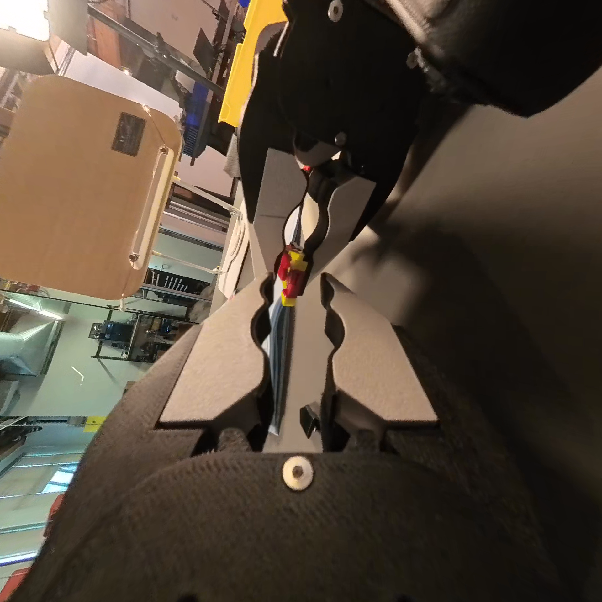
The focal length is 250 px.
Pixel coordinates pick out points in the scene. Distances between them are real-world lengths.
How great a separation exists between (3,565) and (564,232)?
6139mm

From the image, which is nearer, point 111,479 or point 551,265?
point 111,479

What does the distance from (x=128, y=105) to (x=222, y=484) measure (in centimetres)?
60.4

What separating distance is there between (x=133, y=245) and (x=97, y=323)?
5877mm

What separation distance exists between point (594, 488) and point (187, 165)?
14.476ft

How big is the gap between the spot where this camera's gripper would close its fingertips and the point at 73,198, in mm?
477

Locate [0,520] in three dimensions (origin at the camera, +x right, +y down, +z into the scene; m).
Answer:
(-4.605, 3.352, 3.866)

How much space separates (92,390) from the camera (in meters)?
4.79

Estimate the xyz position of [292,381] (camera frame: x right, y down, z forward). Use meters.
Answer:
(-0.008, 0.071, 0.225)

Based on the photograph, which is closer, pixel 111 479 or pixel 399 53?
pixel 111 479

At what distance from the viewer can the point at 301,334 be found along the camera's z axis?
230 mm

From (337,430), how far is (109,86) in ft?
18.66

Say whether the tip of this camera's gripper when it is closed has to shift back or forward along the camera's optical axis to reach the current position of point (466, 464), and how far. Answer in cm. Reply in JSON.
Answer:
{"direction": "back", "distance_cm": 9.7}

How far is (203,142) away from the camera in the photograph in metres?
2.29

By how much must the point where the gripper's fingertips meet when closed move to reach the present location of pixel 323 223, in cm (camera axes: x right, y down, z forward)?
(1.4, -3.5, 1.2)

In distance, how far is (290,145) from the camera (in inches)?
4.91

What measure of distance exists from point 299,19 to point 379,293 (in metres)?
0.13

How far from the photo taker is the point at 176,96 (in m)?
4.13

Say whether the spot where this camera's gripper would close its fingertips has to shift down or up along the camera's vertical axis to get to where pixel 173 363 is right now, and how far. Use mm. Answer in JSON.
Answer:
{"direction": "down", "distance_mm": 35}

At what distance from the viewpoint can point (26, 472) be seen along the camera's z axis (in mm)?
4516

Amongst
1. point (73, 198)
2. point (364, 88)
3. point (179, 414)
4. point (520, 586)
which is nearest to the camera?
point (520, 586)

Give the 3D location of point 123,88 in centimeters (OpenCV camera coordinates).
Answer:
(-272.9, -325.8, 387.3)

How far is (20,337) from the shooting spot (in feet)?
13.18

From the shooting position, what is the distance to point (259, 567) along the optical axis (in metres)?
0.04

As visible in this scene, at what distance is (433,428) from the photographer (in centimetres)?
6.2

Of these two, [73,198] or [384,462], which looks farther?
[73,198]

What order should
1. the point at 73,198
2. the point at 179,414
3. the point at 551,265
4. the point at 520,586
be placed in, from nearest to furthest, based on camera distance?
the point at 520,586, the point at 179,414, the point at 551,265, the point at 73,198
